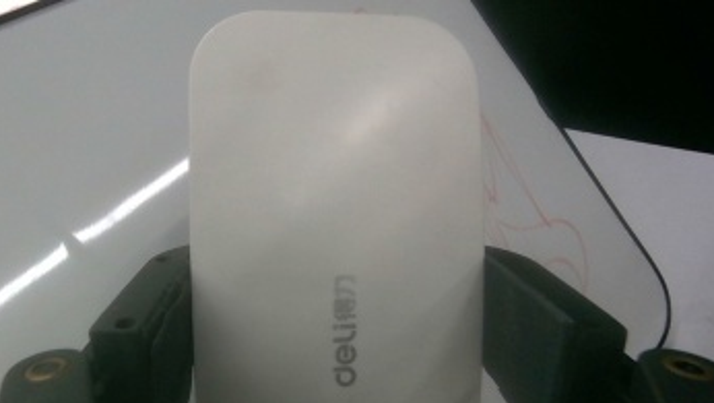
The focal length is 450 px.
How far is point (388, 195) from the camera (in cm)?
8.9
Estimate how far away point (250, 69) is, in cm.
8.9
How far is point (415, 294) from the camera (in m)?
0.09
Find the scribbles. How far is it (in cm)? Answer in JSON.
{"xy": [525, 207], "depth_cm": 22.7}
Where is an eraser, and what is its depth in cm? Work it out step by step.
Position in the image: (335, 257)
Endpoints: (192, 254), (481, 254)
Span in the image = 481 - 192 = 289 px
True span: about 5.9 cm
Distance from the camera = focal length * true span / span in the image = 450 * 5.9 / 289 = 9.2 cm
